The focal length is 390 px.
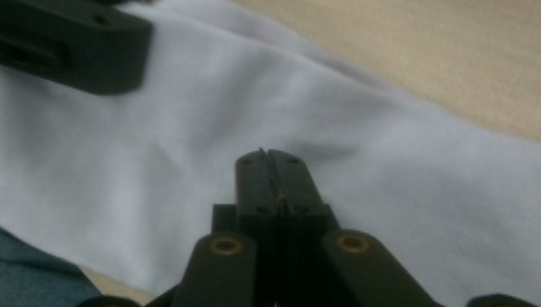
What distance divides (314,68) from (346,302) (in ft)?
0.270

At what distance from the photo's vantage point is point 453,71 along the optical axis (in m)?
0.115

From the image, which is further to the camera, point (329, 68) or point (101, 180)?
point (101, 180)

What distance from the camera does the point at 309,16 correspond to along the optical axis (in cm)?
13.3

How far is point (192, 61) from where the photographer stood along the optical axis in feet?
0.437

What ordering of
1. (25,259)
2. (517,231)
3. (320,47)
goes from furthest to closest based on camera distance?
(25,259), (320,47), (517,231)

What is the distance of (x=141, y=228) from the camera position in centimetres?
14.2

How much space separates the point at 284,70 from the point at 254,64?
11 mm

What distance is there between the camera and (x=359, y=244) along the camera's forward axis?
0.071 metres

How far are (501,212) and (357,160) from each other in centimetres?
3.9

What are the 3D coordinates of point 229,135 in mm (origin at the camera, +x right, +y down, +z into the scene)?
(-14, -6, 130)

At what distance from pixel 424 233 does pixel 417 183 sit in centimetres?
1.4

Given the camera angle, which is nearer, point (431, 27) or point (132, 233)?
point (431, 27)

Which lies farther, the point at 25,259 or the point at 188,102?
the point at 25,259

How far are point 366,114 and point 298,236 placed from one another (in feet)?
0.190

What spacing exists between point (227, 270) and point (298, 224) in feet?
0.058

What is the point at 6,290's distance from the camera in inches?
8.60

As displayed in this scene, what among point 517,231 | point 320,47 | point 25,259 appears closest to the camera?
point 517,231

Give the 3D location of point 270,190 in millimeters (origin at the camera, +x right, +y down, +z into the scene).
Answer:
(0, 8, 83)

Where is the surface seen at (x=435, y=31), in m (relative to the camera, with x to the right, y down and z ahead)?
(0.048, -0.036, 0.118)

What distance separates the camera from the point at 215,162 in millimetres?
127

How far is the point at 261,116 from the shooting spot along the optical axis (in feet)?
0.414

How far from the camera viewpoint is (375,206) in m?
0.117
